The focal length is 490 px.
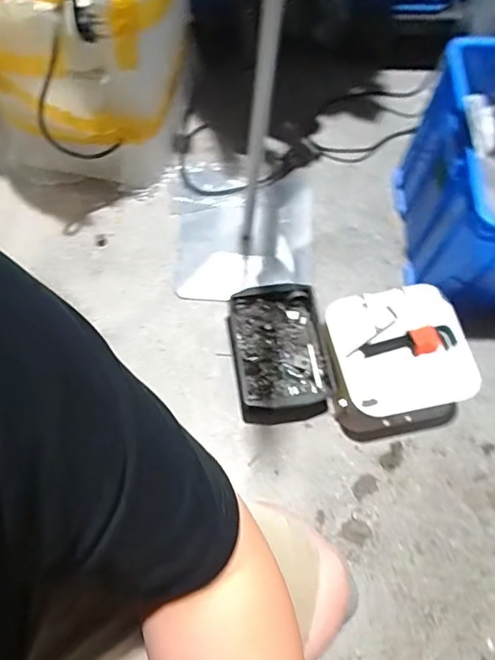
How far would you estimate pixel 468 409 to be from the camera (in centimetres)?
98.7

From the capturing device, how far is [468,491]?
2.983ft

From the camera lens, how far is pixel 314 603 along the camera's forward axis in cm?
33.4

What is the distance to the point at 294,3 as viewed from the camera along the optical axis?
3.219ft

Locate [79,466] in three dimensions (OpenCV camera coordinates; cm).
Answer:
(-6.2, 5.1, 17.1)

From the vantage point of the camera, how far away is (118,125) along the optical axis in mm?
1045

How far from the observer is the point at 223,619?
0.866 feet

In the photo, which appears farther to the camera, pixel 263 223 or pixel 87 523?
pixel 263 223

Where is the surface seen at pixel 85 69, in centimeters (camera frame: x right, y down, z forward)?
(-29.0, -44.9, 93.6)

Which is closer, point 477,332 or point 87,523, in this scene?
point 87,523

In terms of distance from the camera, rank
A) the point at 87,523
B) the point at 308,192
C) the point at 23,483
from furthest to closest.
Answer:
1. the point at 308,192
2. the point at 87,523
3. the point at 23,483

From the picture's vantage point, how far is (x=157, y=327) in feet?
3.405

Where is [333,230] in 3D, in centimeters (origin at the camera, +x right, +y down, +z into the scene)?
(19.0, -21.3, 117.5)

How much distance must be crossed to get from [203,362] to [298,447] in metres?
0.257

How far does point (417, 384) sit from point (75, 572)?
79.4 centimetres

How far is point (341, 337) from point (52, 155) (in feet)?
2.796

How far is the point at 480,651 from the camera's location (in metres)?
0.783

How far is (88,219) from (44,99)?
0.867ft

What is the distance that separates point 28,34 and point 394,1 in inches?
31.87

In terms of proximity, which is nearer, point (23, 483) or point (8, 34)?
point (23, 483)

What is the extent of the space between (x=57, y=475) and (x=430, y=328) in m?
0.871

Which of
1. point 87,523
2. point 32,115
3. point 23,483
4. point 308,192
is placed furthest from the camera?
point 308,192

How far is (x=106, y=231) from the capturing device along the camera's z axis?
113.6cm
